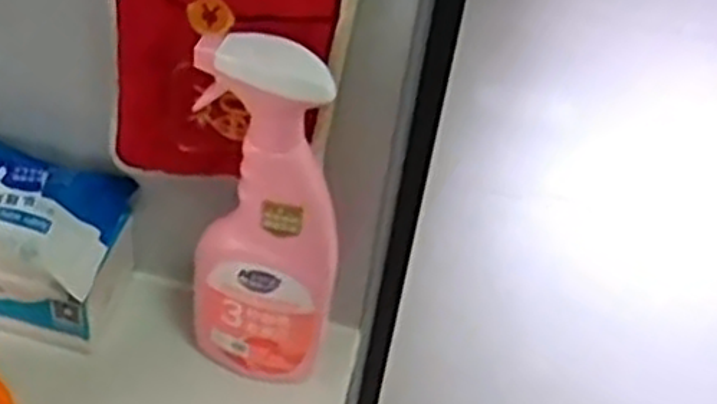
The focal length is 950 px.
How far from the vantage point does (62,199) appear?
662mm

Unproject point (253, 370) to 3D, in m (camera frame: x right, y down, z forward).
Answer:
(-0.078, 0.120, 0.697)

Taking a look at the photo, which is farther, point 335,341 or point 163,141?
point 335,341

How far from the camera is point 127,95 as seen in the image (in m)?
0.617

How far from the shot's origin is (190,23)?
572 millimetres

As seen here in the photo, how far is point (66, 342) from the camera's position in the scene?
695 mm

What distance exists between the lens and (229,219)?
0.625 meters

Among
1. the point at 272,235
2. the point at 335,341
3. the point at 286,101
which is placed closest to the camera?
the point at 286,101

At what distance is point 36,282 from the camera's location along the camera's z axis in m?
0.649

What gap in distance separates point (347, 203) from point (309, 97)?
0.158m

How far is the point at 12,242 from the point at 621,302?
4.856 ft

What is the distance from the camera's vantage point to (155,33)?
22.82 inches

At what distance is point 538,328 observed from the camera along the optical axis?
1927 millimetres

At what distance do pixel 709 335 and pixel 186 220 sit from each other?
54.90 inches

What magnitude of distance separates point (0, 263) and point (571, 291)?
4.791 feet

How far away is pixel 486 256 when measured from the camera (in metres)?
1.985

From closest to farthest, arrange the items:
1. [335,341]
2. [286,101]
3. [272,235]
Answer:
[286,101], [272,235], [335,341]

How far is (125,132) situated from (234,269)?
0.120m

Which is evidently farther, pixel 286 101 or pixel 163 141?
pixel 163 141

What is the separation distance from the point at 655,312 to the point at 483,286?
30.8 centimetres

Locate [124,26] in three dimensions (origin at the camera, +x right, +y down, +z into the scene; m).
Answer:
(-0.148, -0.111, 0.578)

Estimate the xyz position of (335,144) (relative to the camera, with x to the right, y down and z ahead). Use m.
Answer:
(-0.017, -0.040, 0.651)

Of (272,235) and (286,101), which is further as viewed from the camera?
(272,235)
